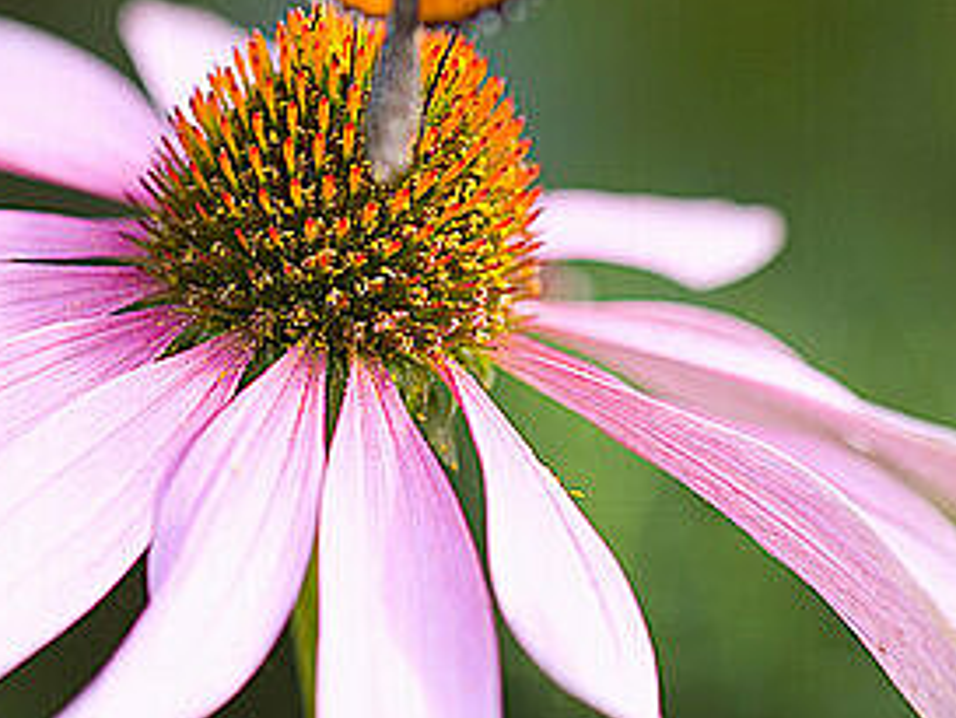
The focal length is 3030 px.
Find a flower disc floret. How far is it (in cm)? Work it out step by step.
Location: (327, 211)
Opposite edges: (152, 169), (530, 236)
Span in the image = √((530 − 152)² + (236 − 169)²) = 384 px
True span ≈ 3.1 cm
Distance = focal length × true span ÷ span in the image = 3030 × 3.1 ÷ 384 = 24.5 cm
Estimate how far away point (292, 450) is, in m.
0.218
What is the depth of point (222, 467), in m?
0.213
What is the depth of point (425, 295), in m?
0.240
